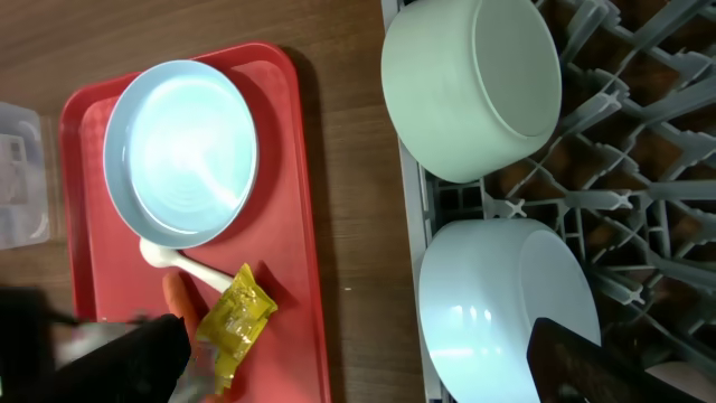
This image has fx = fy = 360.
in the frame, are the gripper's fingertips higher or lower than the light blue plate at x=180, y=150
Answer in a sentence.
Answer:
The gripper's fingertips are lower in the frame.
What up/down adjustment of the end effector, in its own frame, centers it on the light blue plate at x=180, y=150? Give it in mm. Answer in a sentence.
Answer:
Move 37 mm down.
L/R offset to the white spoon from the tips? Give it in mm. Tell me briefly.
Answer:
Should be 175 mm to the left.
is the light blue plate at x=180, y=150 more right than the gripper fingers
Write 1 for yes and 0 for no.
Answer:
0
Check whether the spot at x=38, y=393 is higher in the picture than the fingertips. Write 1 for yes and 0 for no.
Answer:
0.
